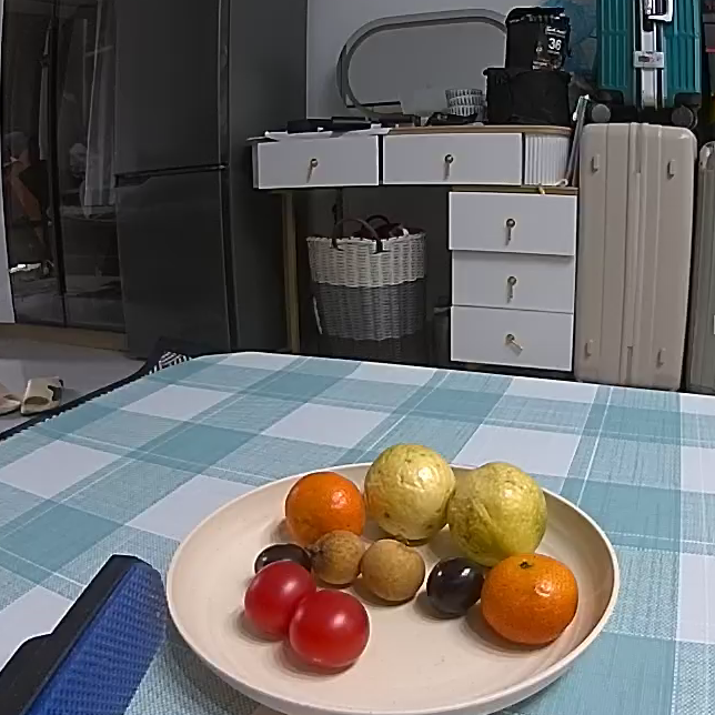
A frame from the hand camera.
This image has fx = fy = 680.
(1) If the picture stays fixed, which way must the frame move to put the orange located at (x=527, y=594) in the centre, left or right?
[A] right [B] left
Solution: A
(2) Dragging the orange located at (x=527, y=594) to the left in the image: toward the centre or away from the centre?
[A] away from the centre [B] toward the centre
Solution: B
